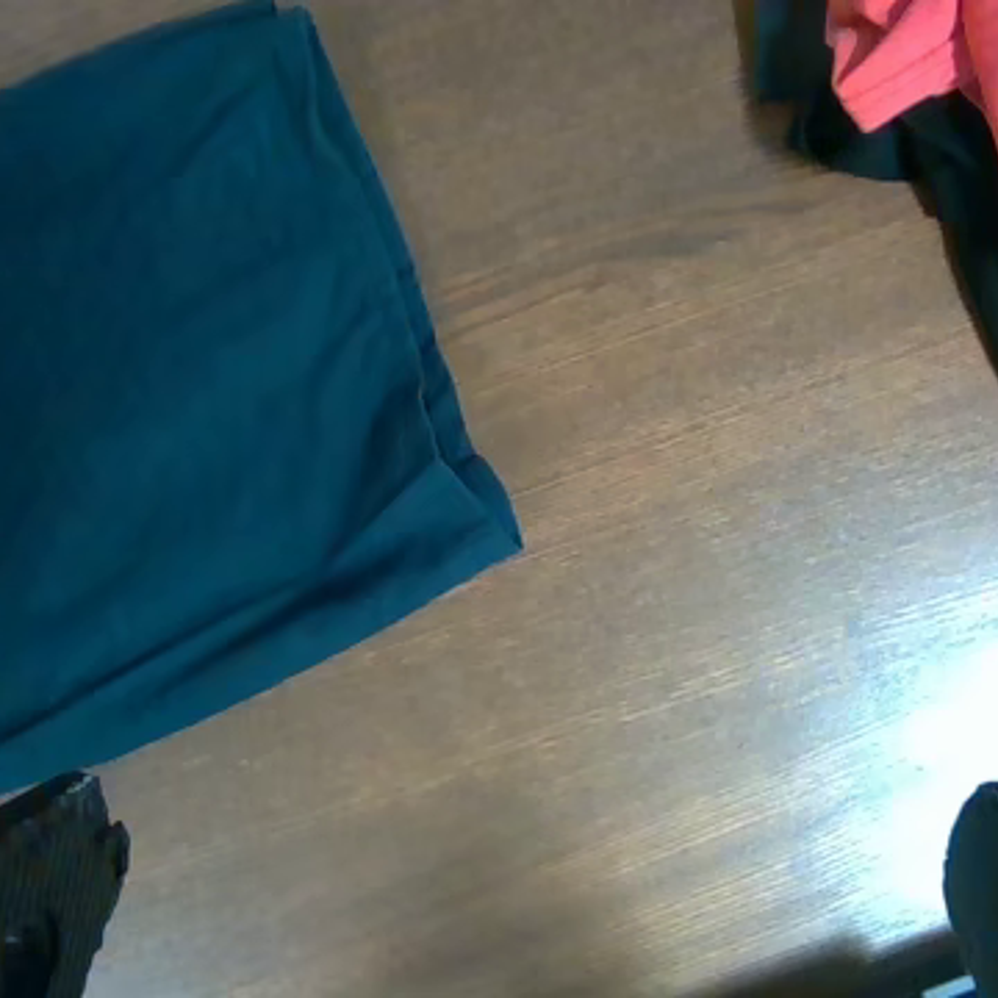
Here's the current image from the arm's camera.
Input: At what distance from the camera does the dark cloth at (73, 472) appear? Report lengths in m. Round it.
Output: 0.39 m.
Input: gripper has to go right for the dark cloth at (73, 472)?
Output: No.
